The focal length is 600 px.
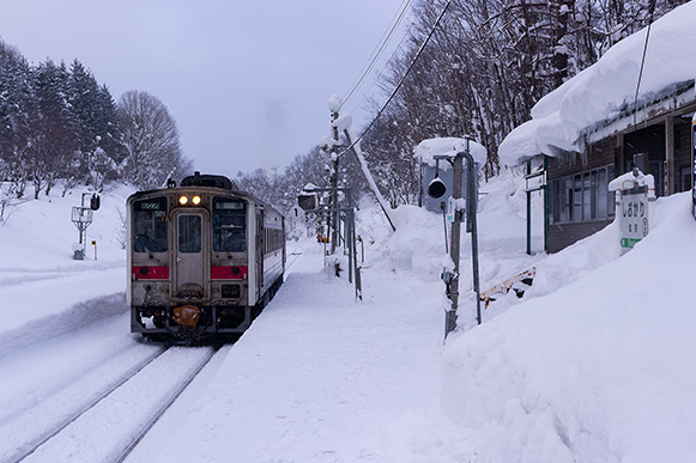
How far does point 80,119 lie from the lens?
62.9 m

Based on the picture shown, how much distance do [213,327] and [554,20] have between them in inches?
591

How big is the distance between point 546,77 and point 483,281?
30.7 ft

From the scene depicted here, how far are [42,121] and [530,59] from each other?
41.3m

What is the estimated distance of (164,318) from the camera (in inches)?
459

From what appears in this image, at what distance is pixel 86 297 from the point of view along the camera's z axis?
14.3 metres

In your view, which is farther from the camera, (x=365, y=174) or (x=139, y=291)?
(x=365, y=174)

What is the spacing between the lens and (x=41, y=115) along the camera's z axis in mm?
50322

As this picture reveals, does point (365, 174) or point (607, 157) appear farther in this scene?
point (365, 174)

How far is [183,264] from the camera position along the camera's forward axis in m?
11.7

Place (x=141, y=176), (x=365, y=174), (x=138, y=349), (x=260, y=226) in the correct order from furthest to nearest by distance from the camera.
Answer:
(x=141, y=176) > (x=365, y=174) > (x=260, y=226) > (x=138, y=349)

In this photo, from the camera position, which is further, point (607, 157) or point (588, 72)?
point (607, 157)

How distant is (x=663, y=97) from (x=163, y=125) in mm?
64997

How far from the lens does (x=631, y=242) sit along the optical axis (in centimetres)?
690

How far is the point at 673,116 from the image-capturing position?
9.93 meters

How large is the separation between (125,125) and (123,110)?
2.68 m

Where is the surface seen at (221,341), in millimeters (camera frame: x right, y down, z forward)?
(-2650, 2298, 12458)

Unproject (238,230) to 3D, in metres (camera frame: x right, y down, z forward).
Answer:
(-2.18, -0.02, 11.92)

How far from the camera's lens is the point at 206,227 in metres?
11.8

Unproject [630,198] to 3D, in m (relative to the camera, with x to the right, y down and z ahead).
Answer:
(3.28, -0.39, 6.91)

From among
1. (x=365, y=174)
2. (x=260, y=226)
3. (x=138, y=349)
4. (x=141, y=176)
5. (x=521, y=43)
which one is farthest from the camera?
(x=141, y=176)

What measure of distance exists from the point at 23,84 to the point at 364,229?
3777 cm

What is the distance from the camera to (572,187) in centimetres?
1642
